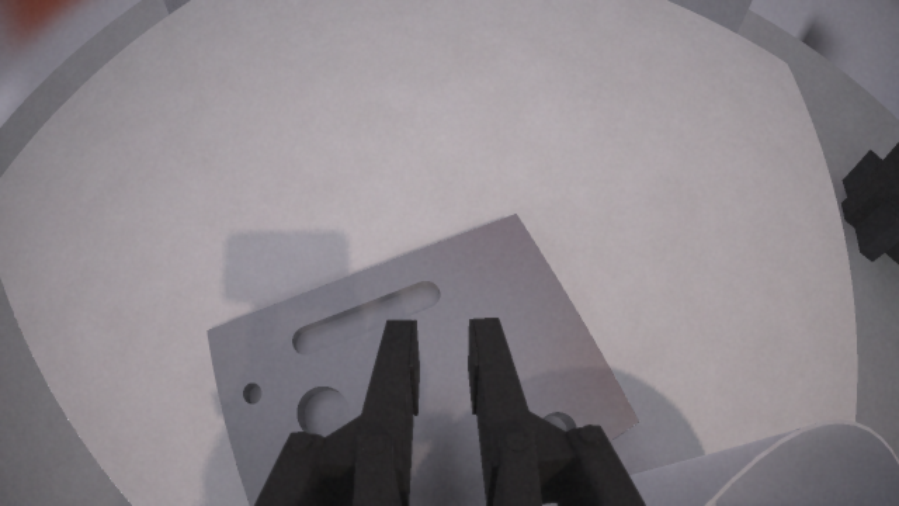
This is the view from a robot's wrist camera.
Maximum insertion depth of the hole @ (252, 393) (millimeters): 9
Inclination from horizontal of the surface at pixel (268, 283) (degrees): 0
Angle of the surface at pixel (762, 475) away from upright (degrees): 6
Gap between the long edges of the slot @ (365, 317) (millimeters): 18
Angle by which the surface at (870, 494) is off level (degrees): 86
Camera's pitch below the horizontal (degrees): 60
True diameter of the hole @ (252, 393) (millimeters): 13
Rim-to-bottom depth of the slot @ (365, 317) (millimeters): 7
